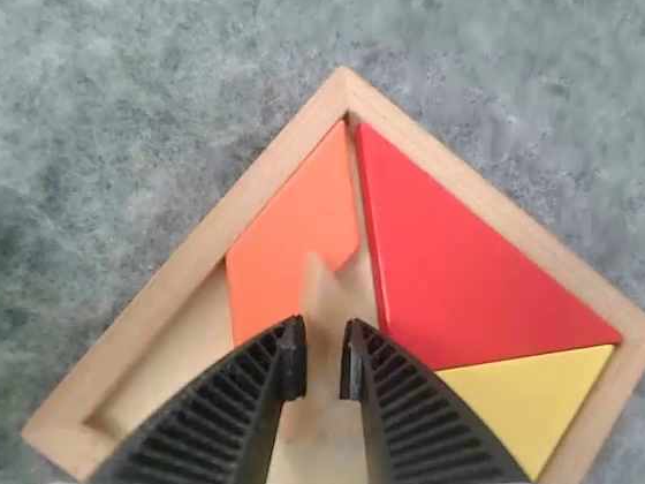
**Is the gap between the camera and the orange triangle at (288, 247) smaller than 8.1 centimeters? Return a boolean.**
false

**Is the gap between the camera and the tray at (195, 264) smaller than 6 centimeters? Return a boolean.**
false

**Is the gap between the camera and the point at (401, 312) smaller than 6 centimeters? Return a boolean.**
false

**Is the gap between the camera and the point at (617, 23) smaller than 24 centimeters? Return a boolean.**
true

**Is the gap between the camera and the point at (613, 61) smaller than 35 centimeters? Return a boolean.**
true

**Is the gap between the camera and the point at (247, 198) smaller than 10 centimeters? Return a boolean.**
false

